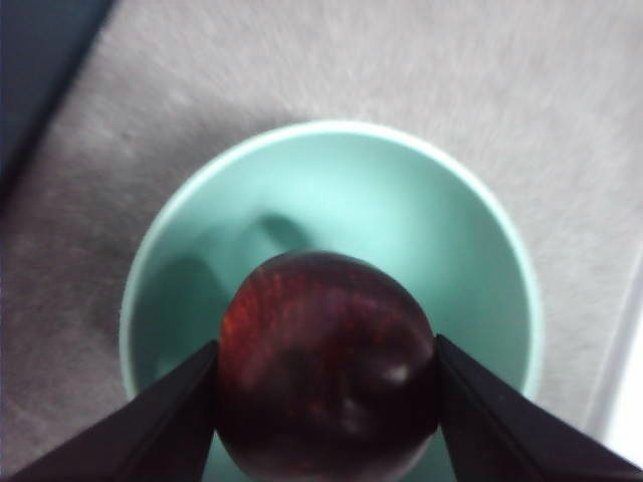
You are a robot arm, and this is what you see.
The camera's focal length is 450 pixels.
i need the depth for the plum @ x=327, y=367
9.6 cm
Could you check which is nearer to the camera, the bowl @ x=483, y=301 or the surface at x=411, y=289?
the bowl @ x=483, y=301
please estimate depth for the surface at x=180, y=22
19.4 cm
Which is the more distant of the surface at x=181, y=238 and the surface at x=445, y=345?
the surface at x=181, y=238
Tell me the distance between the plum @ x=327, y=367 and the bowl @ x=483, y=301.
8.1 cm
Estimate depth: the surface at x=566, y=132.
21.2 cm
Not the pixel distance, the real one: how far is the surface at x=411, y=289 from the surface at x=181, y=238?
9.0 cm
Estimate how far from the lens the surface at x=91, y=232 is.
18.1 cm
